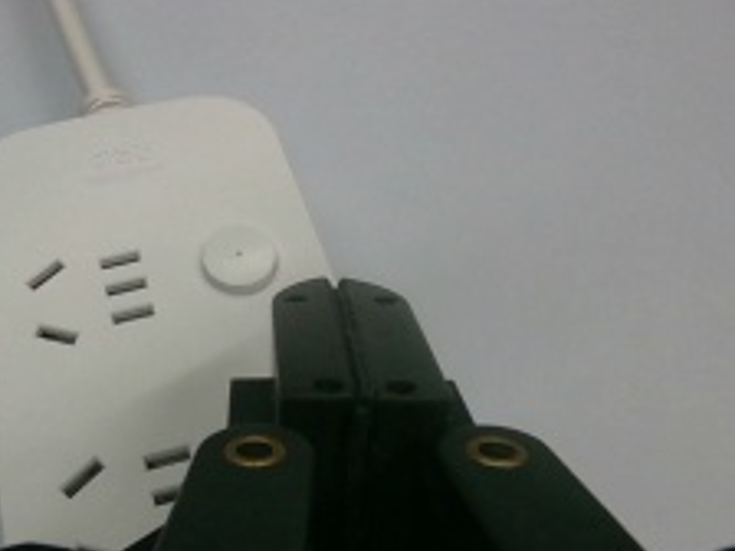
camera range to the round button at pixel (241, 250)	0.14 meters
